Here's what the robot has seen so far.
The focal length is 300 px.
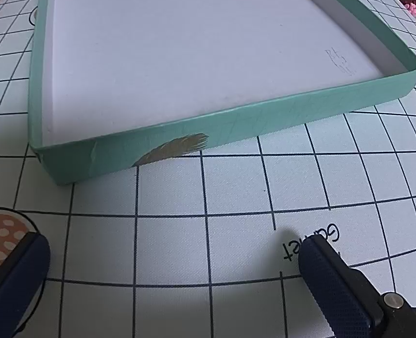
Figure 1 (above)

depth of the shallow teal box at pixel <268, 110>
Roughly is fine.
13 cm

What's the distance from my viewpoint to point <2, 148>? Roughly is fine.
13 cm

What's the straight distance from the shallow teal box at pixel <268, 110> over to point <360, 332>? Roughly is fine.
10 cm

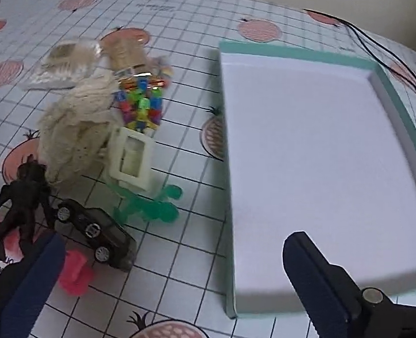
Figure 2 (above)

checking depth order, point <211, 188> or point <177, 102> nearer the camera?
Point <211, 188>

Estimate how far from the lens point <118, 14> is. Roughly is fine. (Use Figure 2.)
42 cm

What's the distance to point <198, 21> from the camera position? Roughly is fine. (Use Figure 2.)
42 cm

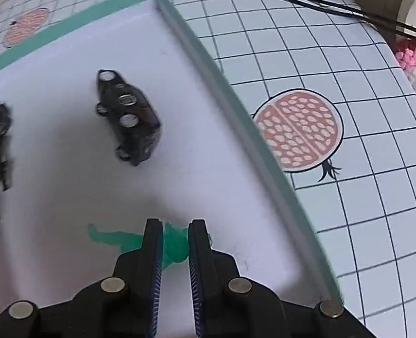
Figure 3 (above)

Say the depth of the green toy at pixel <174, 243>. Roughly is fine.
15 cm

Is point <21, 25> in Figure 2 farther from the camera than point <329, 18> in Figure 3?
Yes

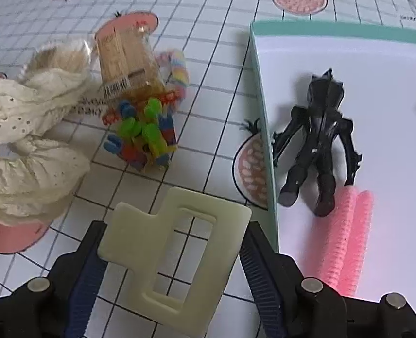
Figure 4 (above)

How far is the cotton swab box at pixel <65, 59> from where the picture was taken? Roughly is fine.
23 cm

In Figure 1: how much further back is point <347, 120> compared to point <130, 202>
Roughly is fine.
4 cm

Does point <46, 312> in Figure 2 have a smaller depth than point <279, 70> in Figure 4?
Yes

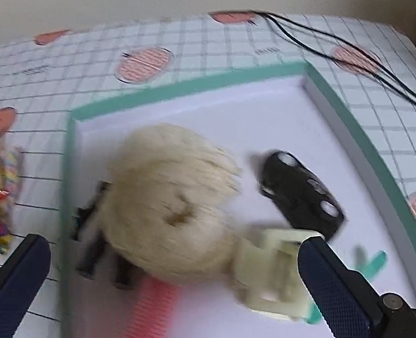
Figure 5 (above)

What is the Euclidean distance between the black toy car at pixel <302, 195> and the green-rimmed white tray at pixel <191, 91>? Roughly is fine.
14 cm

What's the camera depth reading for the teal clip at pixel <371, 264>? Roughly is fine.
17 cm

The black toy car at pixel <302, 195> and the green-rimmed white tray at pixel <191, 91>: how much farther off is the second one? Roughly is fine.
8 cm

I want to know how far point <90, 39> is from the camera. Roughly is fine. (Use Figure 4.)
29 cm

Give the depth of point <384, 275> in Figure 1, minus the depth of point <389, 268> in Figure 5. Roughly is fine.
-6 cm

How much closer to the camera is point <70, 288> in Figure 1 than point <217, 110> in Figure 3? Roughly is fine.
11 cm

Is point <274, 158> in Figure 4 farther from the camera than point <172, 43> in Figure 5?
No

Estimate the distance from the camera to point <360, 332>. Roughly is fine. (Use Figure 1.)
7 cm

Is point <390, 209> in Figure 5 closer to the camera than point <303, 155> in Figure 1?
No

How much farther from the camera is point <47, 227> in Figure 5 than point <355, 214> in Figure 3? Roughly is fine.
4 cm

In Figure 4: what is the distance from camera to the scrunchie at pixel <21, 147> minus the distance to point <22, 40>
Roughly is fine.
-15 cm

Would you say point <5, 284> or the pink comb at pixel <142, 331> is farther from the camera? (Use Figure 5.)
The pink comb at pixel <142, 331>

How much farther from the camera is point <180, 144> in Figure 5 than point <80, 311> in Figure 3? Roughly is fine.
13 cm

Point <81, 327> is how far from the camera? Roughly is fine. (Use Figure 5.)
16 cm

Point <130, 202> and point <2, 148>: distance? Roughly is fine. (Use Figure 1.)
8 cm

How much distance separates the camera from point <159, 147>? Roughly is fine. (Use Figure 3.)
20 cm

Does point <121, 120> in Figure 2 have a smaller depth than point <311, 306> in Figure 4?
No

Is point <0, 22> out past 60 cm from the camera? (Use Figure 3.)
No

